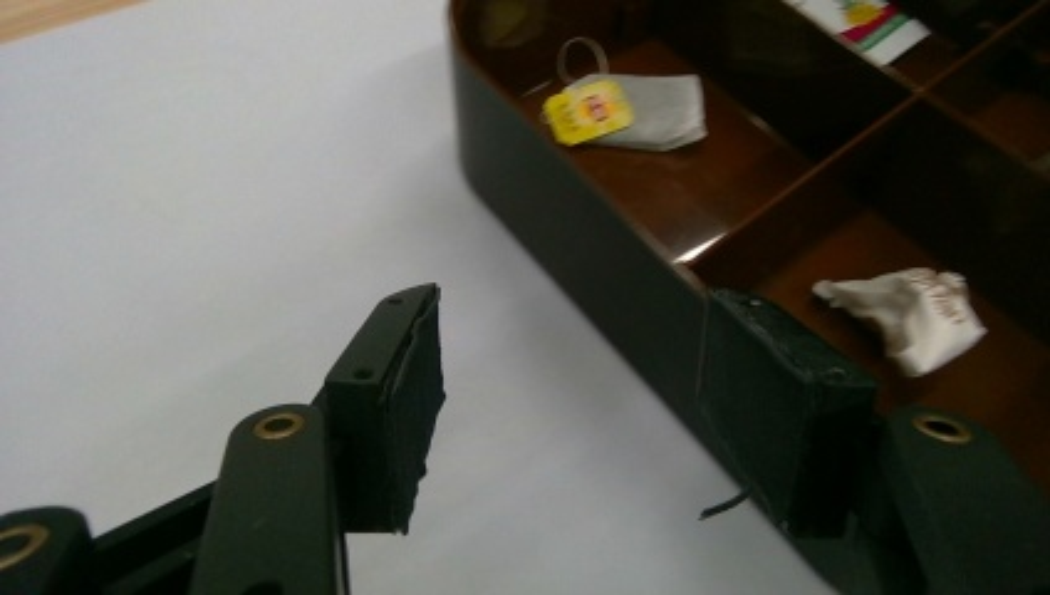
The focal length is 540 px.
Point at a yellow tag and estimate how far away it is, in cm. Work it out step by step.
Location: (588, 112)
Edge pixels: (551, 123), (624, 99)
Apparent span = sqrt((624 - 551)^2 + (123 - 99)^2) = 77 px
Real span: about 3.3 cm
Depth = focal length * real span / apparent span = 540 * 3.3 / 77 = 23.1 cm
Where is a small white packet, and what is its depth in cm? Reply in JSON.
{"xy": [912, 301], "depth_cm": 16.4}
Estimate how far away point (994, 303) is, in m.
0.197
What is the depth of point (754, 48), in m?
0.220
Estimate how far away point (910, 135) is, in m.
0.190
